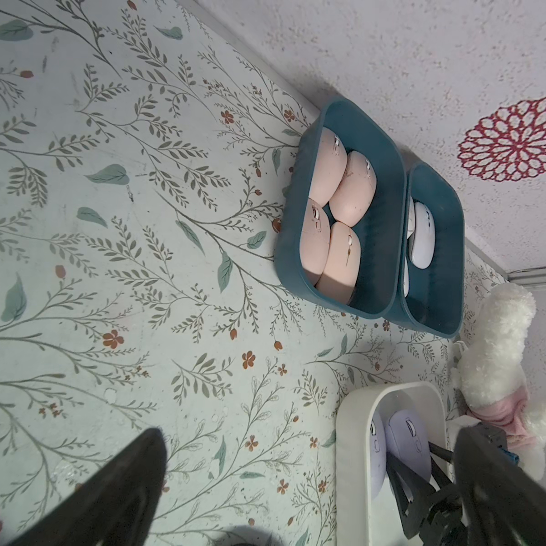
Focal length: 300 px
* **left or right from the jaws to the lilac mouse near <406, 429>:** Right
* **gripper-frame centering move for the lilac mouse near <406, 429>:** 12.2cm to the right and 26.8cm down
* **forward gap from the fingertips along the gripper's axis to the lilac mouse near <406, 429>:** 20.8cm
